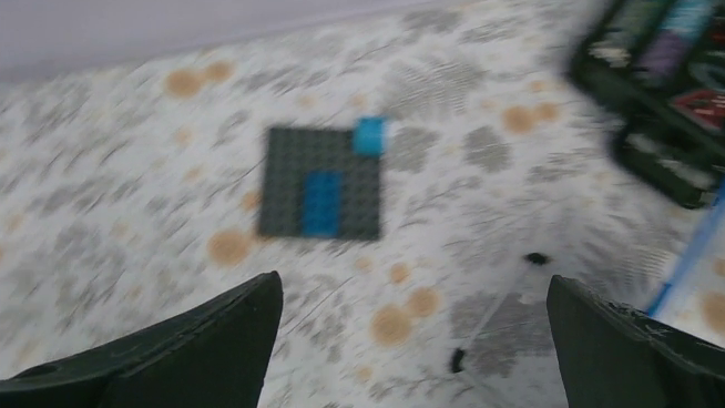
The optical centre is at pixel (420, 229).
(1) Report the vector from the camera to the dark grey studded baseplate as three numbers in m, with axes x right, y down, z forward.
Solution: (-0.124, -0.087, 0.516)
